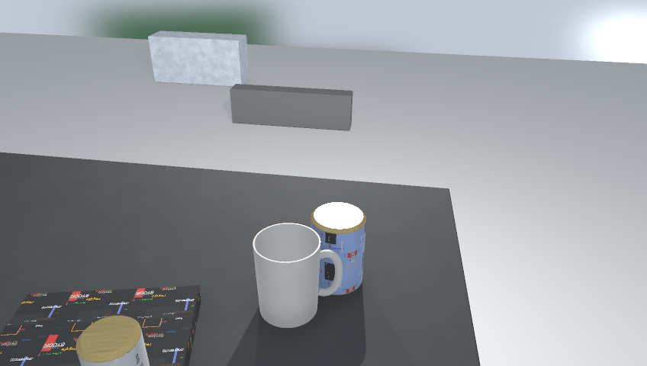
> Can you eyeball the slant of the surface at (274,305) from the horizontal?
~88 degrees
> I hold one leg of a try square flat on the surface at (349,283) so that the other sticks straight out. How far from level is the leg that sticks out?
~0 degrees
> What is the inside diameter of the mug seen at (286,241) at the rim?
~79 millimetres
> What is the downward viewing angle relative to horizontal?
~29 degrees
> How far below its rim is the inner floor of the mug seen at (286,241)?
~104 millimetres
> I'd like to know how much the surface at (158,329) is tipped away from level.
~0 degrees
